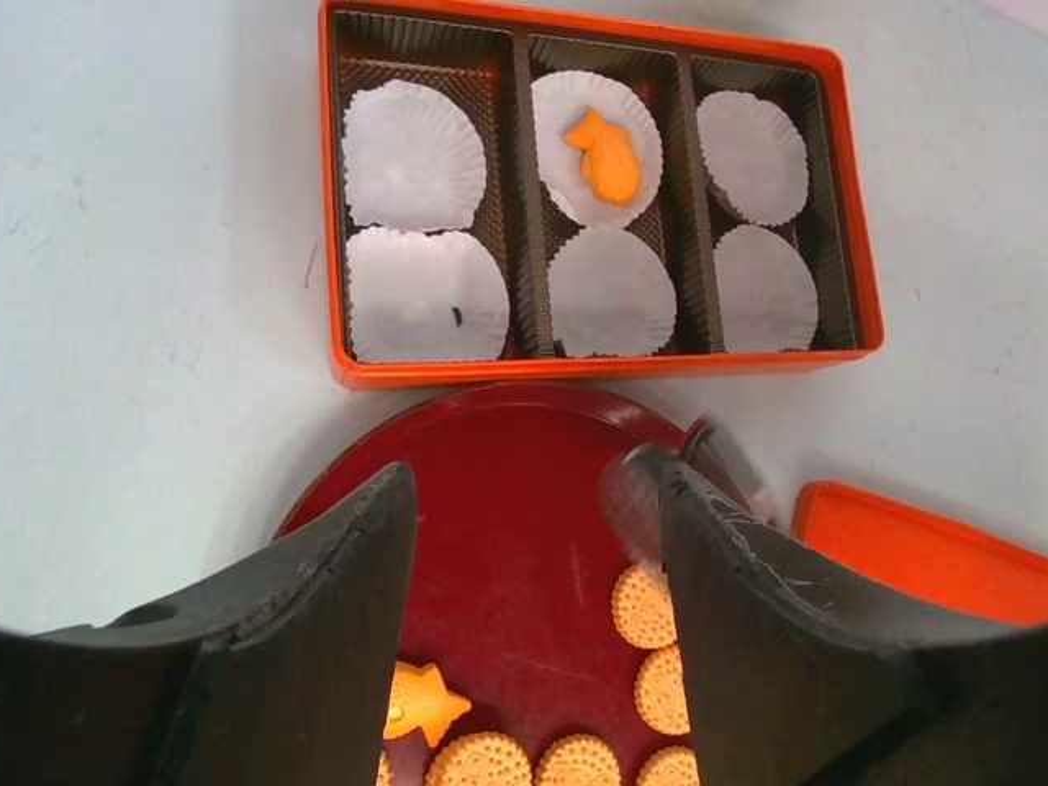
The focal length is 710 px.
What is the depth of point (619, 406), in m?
0.41
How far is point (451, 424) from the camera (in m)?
0.39
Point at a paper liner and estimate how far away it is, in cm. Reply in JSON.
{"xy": [411, 154], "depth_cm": 40.0}
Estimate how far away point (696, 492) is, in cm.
12.2
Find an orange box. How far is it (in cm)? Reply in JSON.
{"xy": [598, 372], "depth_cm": 37.8}
